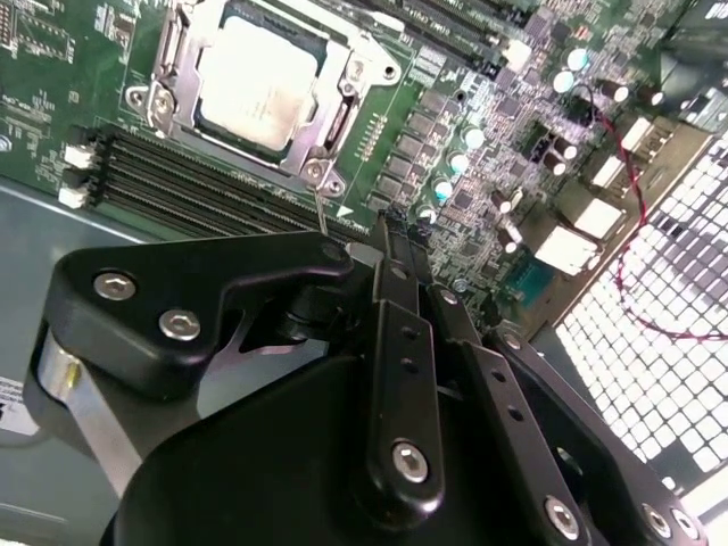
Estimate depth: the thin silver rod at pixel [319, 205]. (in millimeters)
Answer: 214
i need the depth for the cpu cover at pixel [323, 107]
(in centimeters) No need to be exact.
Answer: 19
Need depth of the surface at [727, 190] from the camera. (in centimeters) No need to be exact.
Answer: 15
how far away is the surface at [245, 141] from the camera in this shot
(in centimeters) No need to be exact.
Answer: 20
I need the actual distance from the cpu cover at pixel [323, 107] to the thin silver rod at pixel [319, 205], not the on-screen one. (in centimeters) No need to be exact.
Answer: 5
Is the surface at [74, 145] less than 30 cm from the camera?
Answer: yep
